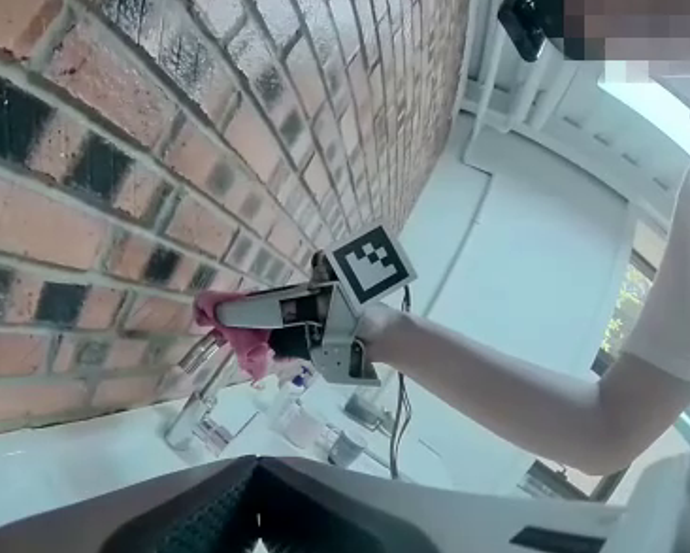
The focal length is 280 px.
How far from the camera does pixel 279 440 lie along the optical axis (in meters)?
0.64

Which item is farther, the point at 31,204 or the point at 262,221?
the point at 262,221

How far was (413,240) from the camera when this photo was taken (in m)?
1.78

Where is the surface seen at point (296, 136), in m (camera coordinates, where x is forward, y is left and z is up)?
(0.394, 0.061, 0.203)

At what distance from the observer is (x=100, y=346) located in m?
0.23

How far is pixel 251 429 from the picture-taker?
1.977ft

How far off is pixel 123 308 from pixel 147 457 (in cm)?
24.6

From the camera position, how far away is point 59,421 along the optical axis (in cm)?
19.5

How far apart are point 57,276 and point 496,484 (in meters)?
2.11

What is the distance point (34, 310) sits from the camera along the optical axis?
0.473ft

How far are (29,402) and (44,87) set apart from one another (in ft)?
0.97

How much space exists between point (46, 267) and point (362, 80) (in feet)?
1.84

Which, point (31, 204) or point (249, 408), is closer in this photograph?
point (31, 204)

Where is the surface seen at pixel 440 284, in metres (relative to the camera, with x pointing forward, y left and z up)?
(1.711, -0.558, -0.038)

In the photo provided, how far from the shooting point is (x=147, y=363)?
0.31 m

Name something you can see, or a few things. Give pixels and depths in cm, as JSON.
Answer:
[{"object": "chrome faucet", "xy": [191, 406], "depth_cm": 36.6}]

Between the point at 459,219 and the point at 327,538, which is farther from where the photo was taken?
the point at 459,219

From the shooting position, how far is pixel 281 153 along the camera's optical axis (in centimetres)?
38.0
